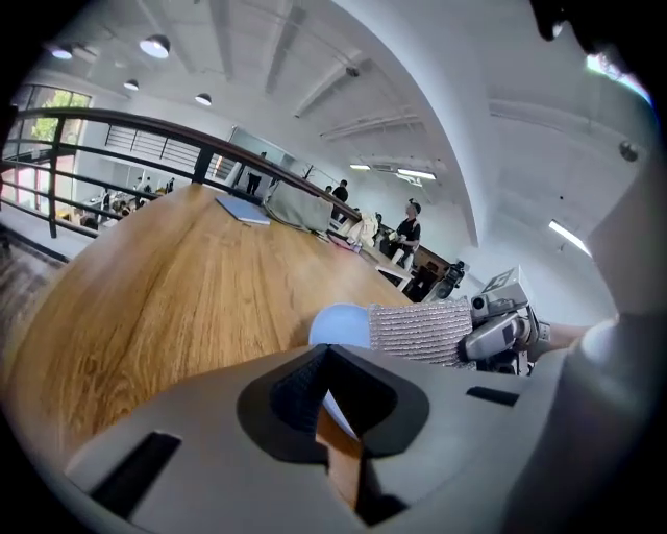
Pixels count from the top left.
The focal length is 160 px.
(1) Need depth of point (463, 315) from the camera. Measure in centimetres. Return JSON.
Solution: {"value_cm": 13.3}
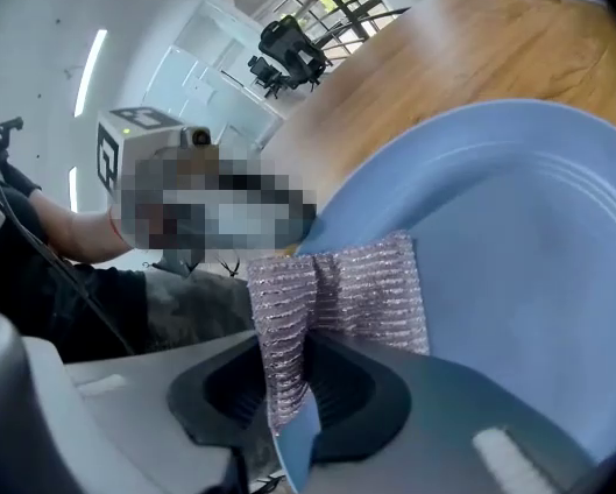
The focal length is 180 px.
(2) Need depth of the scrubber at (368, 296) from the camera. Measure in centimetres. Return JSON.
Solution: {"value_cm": 10.9}
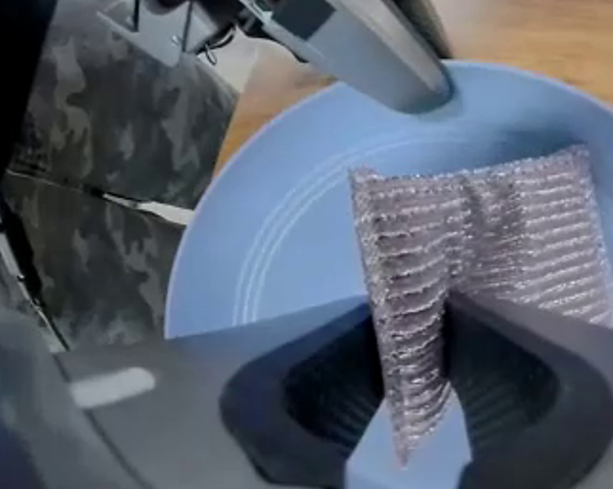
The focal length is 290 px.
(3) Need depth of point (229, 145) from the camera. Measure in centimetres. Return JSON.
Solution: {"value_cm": 19.8}
